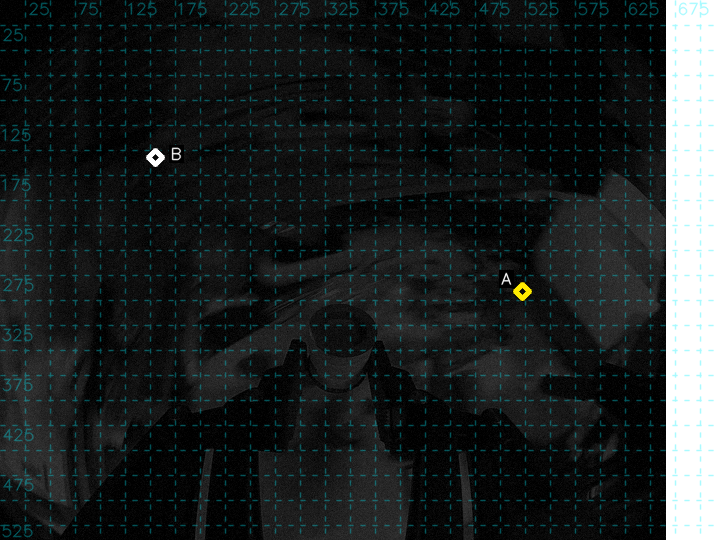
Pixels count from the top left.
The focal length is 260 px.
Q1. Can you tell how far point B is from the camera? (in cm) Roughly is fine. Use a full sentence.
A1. The distance from the camera to point B is 27 cm.

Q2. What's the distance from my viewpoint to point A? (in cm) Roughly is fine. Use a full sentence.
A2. Point A appears at a camera distance of 25 cm.

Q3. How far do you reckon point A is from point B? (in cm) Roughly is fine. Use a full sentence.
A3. In the real scene, point A and point B are separated by 52 cm, point to point.

